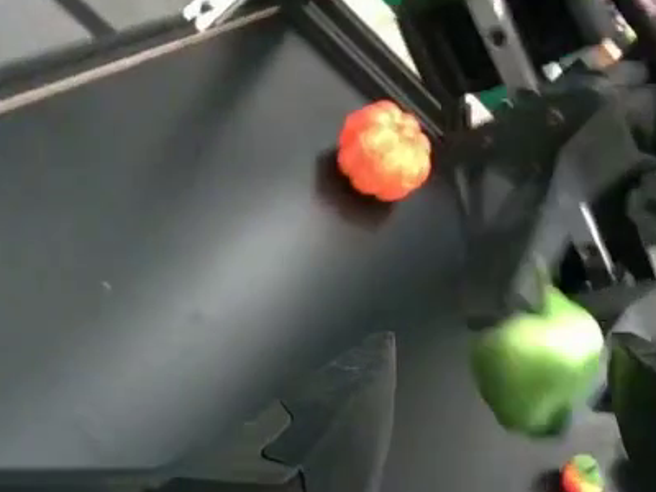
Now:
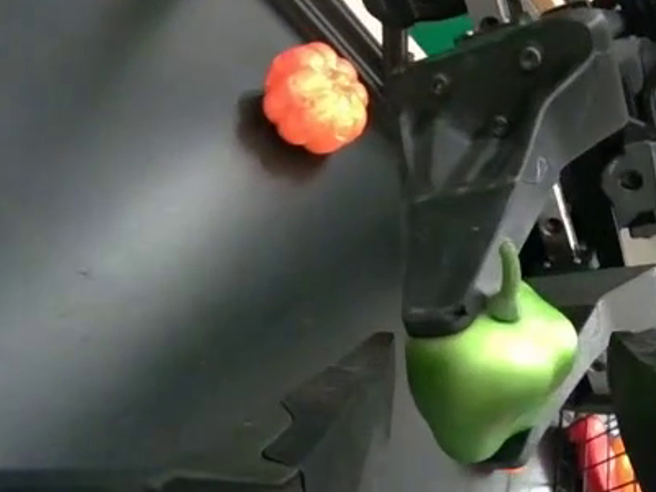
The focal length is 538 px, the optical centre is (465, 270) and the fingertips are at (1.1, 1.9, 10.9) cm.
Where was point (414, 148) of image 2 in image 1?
[468, 194]
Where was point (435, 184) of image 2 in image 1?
[486, 220]
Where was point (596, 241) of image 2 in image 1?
[628, 261]
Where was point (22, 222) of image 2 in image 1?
[139, 273]
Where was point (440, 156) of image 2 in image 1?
[489, 198]
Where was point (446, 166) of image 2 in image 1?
[495, 205]
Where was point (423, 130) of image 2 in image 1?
[475, 180]
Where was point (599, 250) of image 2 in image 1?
[631, 267]
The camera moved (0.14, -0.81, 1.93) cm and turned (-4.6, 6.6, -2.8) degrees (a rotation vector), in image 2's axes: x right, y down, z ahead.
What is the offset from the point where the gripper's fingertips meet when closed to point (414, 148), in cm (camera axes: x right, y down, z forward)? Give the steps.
Same point in image 1: (468, 194)
Lens distortion: small
Corrected for the turn = (468, 194) rotated by (4.6, -6.6, 2.8) degrees = (410, 147)
Shift in x = 410 - 414 = -4 px, too small to triangulate
Estimated depth ≈ 13.8 cm
Right of the camera = (x - centre x) × depth / focal length = (414 - 465) × 13.8 / 538 = -1.3 cm
Down from the camera = (y - centre y) × depth / focal length = (148 - 270) × 13.8 / 538 = -3.1 cm
From the fingertips = (right, down, depth) - fingertips = (-1.3, -3.1, 13.8) - (1.1, 1.9, 10.9) = (-2.4, -5.0, 2.9) cm
Would closing now pinch that exact spot? no
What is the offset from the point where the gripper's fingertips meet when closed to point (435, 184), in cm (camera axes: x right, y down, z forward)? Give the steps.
Same point in image 1: (486, 220)
Lens distortion: small
Corrected for the turn = (486, 220) rotated by (4.6, -6.6, 2.8) degrees = (427, 175)
Shift in y = 175 - 184 = -9 px, too small to triangulate
Estimated depth ≈ 12.9 cm
Right of the camera = (x - centre x) × depth / focal length = (435 - 465) × 12.9 / 538 = -0.7 cm
Down from the camera = (y - centre y) × depth / focal length = (184 - 270) × 12.9 / 538 = -2.1 cm
From the fingertips = (right, down, depth) - fingertips = (-0.7, -2.1, 12.9) - (1.1, 1.9, 10.9) = (-1.8, -4.0, 2.0) cm
Would closing now pinch that exact spot? no
